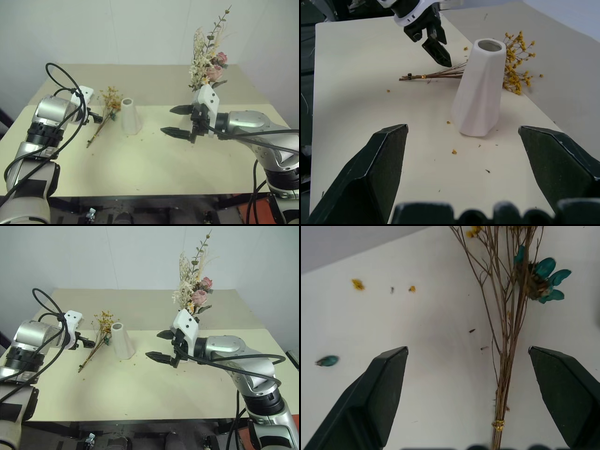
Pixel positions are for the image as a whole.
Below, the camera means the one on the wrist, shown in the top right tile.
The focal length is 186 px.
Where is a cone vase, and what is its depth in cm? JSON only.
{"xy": [479, 89], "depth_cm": 24.7}
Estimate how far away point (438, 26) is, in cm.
32.6
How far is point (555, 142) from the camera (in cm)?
7.2
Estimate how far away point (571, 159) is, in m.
0.065
